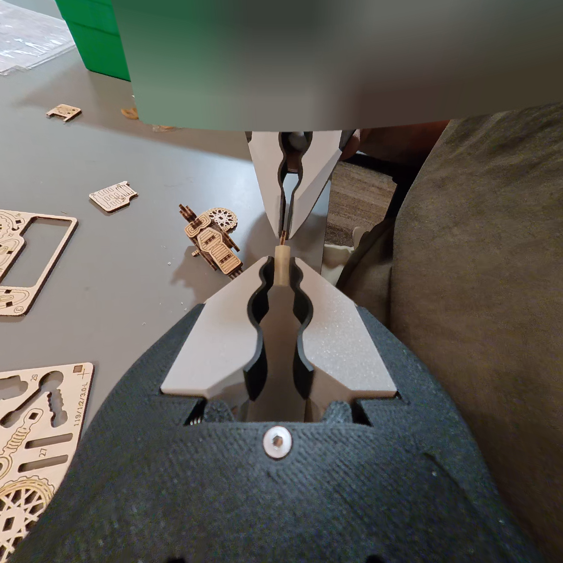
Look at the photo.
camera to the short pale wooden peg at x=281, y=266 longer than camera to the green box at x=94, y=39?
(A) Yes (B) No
(B)
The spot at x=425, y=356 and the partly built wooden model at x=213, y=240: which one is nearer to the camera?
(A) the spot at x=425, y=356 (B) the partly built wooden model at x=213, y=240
(A)
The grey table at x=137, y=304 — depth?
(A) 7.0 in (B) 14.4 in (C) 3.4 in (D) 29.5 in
(A)
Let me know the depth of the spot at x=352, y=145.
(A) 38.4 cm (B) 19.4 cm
(B)
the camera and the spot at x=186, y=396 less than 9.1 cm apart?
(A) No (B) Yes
(B)
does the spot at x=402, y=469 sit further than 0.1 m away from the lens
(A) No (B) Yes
(A)
